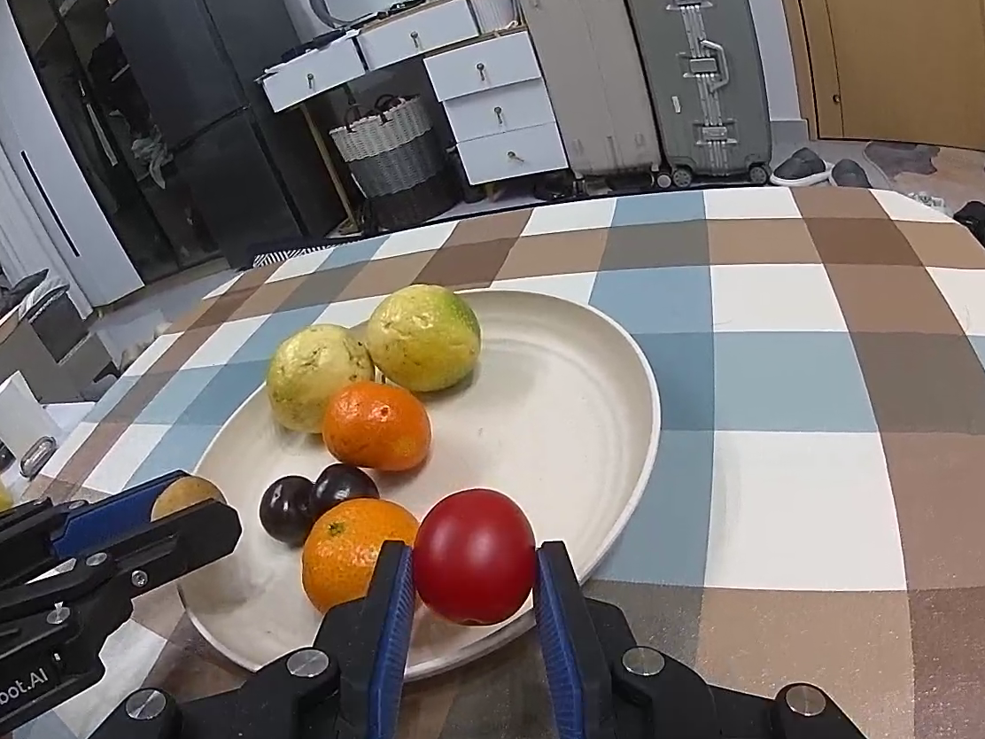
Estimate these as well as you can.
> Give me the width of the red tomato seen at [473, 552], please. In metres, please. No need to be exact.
0.03 m.
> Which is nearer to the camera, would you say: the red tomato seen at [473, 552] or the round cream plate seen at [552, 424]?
The red tomato.
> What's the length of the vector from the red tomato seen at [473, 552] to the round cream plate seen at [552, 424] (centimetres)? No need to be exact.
11 cm.
